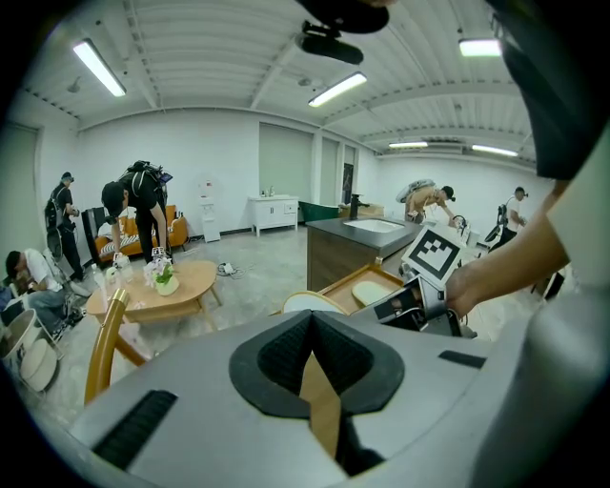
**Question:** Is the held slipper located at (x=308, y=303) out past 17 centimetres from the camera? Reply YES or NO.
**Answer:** YES.

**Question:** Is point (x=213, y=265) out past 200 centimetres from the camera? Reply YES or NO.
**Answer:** NO.

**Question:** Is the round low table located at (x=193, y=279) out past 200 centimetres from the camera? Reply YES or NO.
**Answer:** NO.

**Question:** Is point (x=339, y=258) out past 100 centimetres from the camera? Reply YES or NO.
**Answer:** NO.

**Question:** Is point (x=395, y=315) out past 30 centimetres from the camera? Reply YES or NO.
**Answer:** NO.

